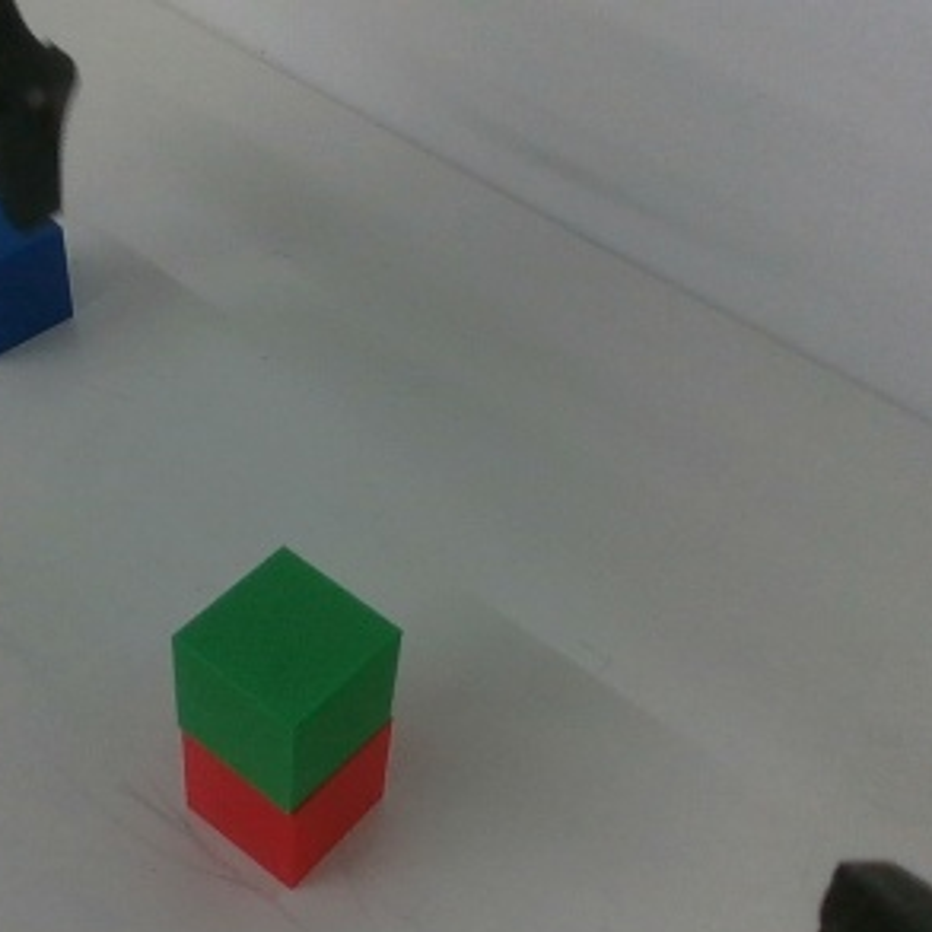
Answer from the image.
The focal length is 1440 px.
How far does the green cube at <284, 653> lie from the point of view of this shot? 43.3 centimetres
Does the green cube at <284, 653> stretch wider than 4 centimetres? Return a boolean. true
